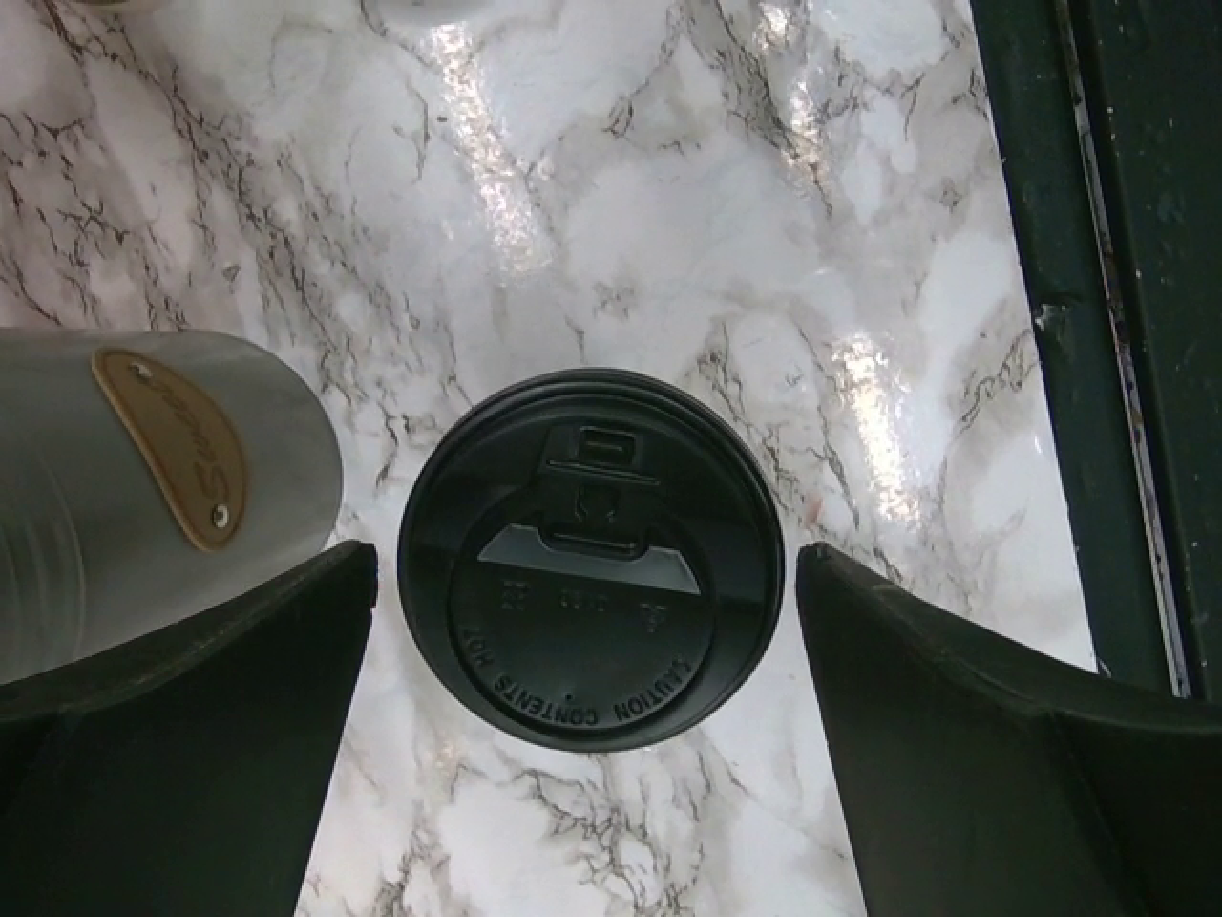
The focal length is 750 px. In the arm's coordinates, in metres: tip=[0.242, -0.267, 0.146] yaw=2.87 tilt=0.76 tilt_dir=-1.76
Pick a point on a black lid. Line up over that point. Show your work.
Black lid: pixel (592, 553)
Spot straight below the gripper: (590, 548)
Gap right in the image ~ 0.001 m
Gap up in the image ~ -0.002 m
Image right, in the arm's axes = (cos(yaw), sin(yaw)) = (cos(2.87), sin(2.87)) = (-0.963, 0.268)
Image up, in the arm's axes = (-sin(yaw), cos(yaw)) = (-0.268, -0.963)
Move = gap right * image right + gap up * image up = 0.001 * (-0.963, 0.268) + (-0.002) * (-0.268, -0.963) = (0.000, 0.002) m
Goal = tip + move = (0.242, -0.267) + (0.000, 0.002) = (0.242, -0.265) m
Distance to move = sqrt(0.000**2 + 0.002**2) = 0.002 m
Lined up to begin with (within 0.02 m)? 0.002 < 0.02, so yes
